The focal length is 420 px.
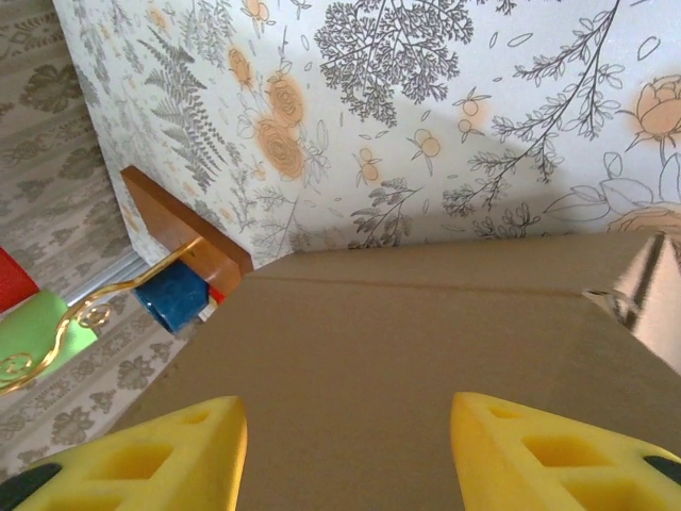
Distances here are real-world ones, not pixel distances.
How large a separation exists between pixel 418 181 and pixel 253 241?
23.3cm

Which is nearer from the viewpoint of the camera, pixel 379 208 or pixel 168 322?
pixel 379 208

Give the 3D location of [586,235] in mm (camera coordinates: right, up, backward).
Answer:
(103, 8, -175)

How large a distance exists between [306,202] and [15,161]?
414 mm

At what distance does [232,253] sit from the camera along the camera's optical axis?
0.440 metres

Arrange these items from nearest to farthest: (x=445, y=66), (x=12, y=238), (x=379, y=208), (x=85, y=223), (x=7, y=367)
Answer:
1. (x=445, y=66)
2. (x=379, y=208)
3. (x=7, y=367)
4. (x=12, y=238)
5. (x=85, y=223)

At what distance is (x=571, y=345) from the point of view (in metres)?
0.128

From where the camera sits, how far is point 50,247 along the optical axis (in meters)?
0.660

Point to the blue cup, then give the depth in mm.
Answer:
(176, 297), 550 mm

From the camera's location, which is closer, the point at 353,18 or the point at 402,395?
the point at 402,395

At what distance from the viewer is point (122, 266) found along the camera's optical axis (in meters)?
0.868

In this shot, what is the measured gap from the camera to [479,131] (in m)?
0.179

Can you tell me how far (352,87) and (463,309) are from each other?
0.122 meters

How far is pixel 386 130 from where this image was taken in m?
0.212

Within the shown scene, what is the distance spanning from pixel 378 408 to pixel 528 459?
9.0 cm

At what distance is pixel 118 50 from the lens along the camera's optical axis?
0.347 m

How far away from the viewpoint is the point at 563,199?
0.567 ft

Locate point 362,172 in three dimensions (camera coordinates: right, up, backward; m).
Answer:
(0.011, 0.048, -0.244)
